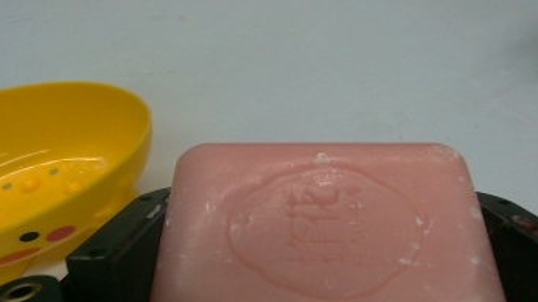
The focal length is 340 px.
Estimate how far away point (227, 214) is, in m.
0.075
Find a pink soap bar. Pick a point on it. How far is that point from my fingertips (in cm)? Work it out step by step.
Where the fingertips would meet: pixel (313, 209), depth ≈ 11.4 cm
Pink soap bar: pixel (328, 249), depth ≈ 7.1 cm
Ahead = object depth − fingertip depth = 7.1 − 11.4 = -4.3 cm
Right of the fingertips ≈ 0.0 cm
Down from the fingertips ≈ 0.6 cm
Total distance = √(ahead² + right² + down²) = √((-4.3)² + 0.0² + 0.6²) = 4.3 cm
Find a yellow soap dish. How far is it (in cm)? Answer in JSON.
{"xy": [31, 179], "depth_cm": 15.9}
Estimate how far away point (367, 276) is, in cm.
6.8
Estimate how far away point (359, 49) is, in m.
0.262
